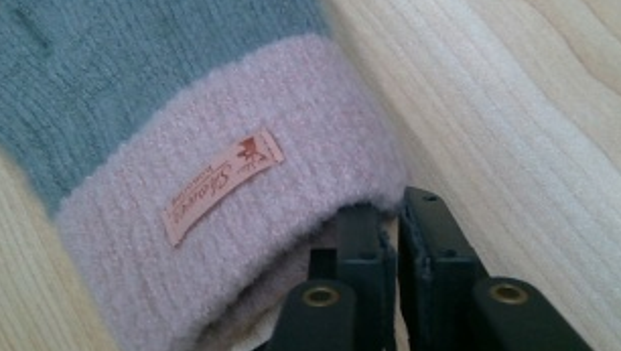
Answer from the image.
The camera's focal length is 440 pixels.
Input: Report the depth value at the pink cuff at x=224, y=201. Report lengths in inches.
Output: ~3.8 in
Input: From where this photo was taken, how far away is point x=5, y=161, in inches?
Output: ~6.0 in
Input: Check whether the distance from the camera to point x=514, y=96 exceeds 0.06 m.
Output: yes
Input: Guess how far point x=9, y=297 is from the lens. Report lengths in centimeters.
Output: ~14.2 cm
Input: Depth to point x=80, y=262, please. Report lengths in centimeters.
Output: ~10.7 cm
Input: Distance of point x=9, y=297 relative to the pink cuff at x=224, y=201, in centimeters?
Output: ~9.2 cm
